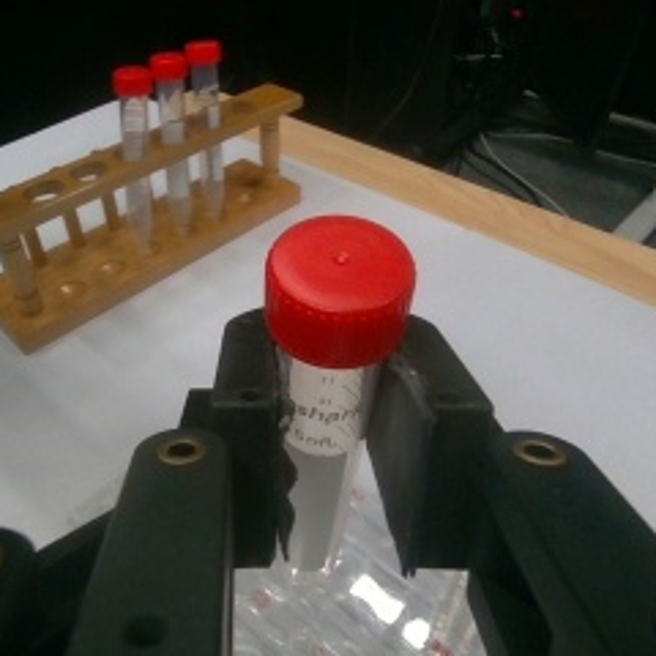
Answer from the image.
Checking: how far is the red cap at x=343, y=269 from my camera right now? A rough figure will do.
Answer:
0.07 meters.
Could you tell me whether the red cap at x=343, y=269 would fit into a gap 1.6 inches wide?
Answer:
Yes.
